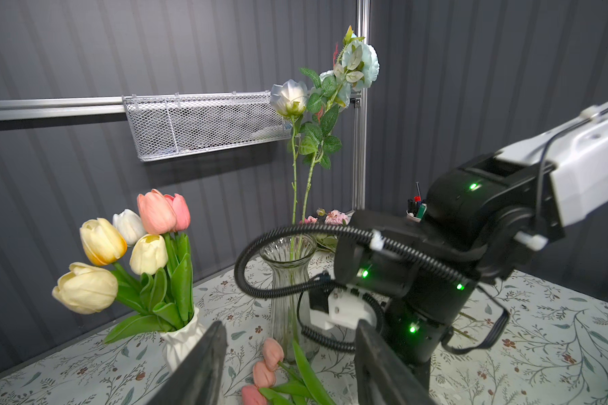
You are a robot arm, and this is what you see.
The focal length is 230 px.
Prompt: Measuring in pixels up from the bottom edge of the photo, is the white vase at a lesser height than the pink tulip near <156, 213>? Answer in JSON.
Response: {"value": "yes"}

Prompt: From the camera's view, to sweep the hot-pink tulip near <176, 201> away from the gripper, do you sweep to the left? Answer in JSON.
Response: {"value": "yes"}

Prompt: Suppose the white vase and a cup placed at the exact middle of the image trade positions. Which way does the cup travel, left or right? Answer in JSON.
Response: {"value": "left"}

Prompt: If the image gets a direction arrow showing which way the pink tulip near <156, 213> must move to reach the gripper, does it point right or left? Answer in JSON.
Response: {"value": "right"}

